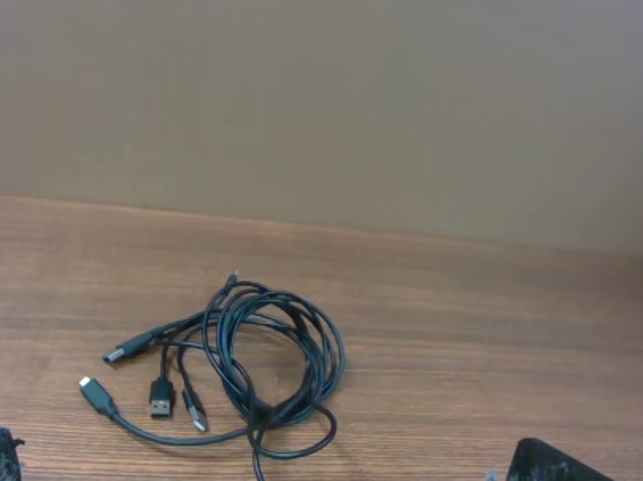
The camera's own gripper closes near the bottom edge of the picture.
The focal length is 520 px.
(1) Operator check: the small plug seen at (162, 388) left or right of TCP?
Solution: Left
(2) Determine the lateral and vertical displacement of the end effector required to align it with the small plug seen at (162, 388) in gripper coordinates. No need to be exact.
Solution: 3 in left; 6 in down
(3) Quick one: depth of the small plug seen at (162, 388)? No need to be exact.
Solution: 13 in
